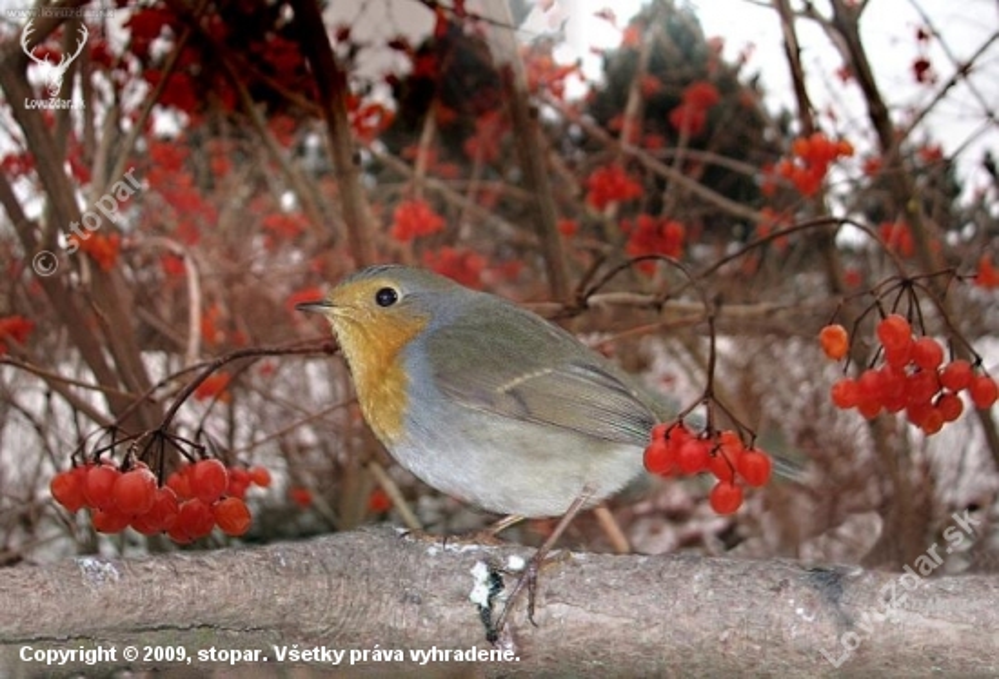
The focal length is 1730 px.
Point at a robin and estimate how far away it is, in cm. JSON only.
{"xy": [487, 396], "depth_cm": 48.7}
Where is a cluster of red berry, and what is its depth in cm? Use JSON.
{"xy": [158, 503], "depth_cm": 45.6}
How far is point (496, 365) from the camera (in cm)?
49.3
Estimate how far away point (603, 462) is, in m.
0.487
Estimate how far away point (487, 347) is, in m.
0.498
